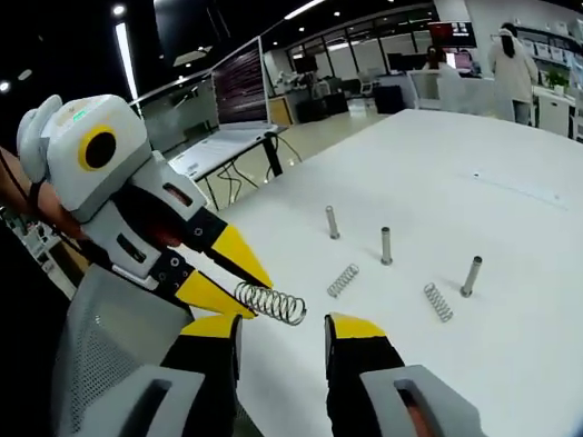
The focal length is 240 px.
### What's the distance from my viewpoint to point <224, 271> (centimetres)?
The camera is 39.4cm from point <224, 271>.

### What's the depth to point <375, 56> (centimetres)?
457.3cm.

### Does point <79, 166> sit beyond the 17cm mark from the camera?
no

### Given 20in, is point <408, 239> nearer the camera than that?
yes

